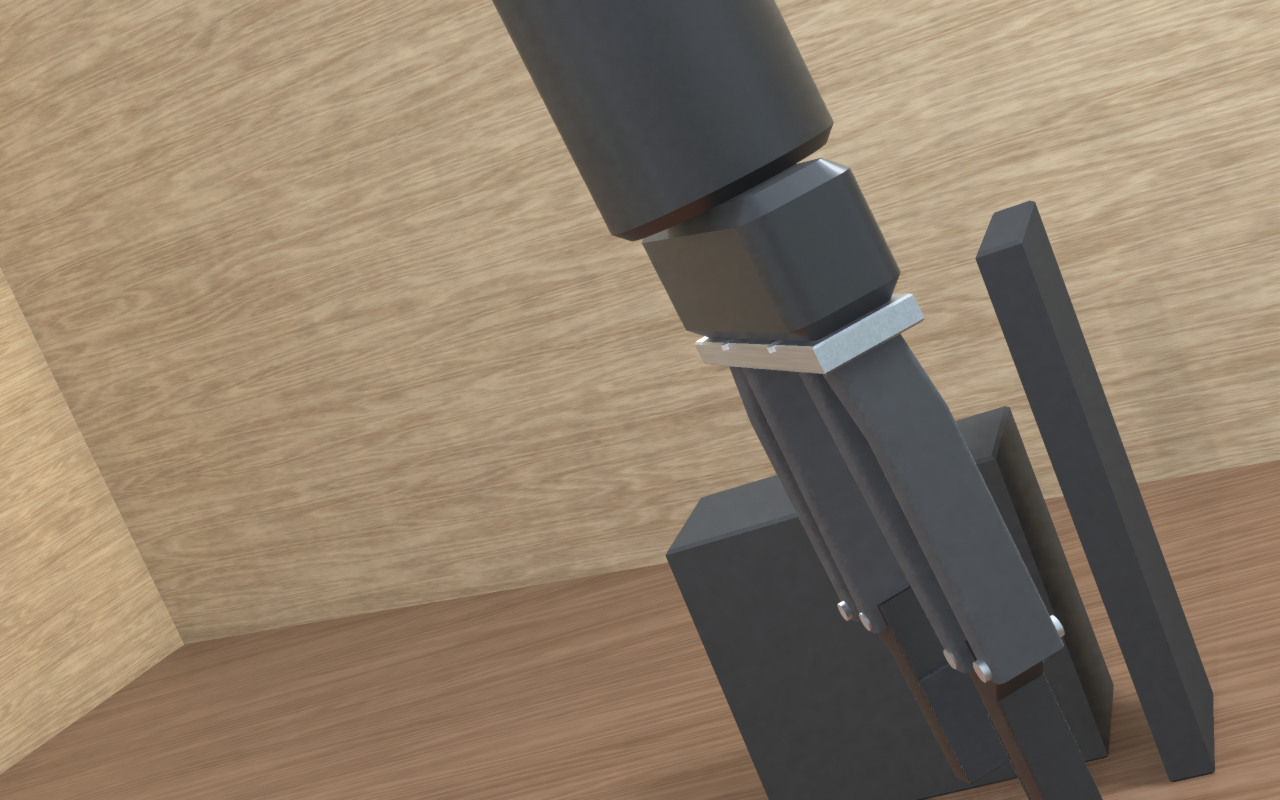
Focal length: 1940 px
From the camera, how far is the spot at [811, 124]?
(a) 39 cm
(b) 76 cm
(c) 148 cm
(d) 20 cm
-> a
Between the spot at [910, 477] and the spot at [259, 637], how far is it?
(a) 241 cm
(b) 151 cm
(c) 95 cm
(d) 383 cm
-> d
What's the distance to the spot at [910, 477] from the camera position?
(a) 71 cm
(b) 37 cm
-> b
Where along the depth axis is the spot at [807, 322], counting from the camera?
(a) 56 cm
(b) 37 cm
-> b
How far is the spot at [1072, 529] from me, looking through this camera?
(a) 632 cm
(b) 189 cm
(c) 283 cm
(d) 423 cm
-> c
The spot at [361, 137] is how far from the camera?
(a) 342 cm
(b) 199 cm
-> a
